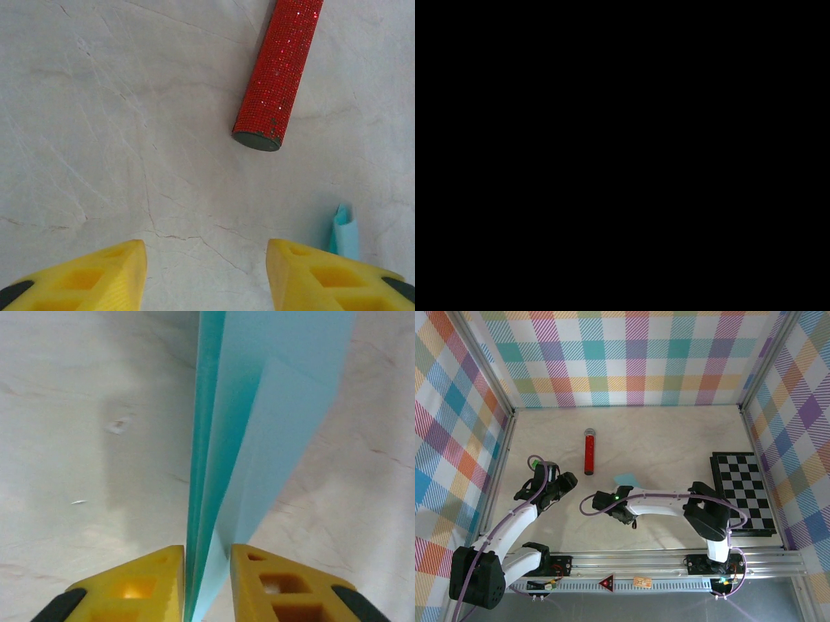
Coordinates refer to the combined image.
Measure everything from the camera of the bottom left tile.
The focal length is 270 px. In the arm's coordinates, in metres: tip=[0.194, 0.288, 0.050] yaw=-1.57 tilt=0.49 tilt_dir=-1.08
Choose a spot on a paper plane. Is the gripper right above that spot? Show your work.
Paper plane: pixel (282, 360)
Where the gripper would land: (171, 514)
Error right in the picture ~ 0.055 m
Error up in the picture ~ 0.071 m
Picture right, in the arm's axes = (cos(yaw), sin(yaw)) = (cos(-1.57), sin(-1.57)) = (0.001, -1.000)
Picture up, in the arm's axes = (-sin(yaw), cos(yaw)) = (1.000, 0.001)
Move = error right * picture right + error up * picture up = 0.055 * (0.001, -1.000) + 0.071 * (1.000, 0.001) = (0.071, -0.055) m
New position = tip + move = (0.194, 0.288) + (0.071, -0.055) = (0.265, 0.233) m
Distance to move = sqrt(0.071**2 + (-0.055)**2) = 0.090 m
Lined up (within 0.02 m)? 0.090 >= 0.02, so no
